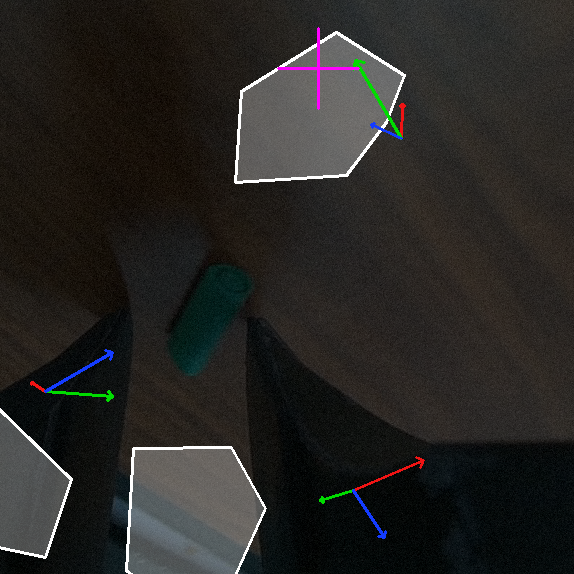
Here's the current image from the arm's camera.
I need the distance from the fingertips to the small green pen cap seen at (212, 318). 1.1 cm
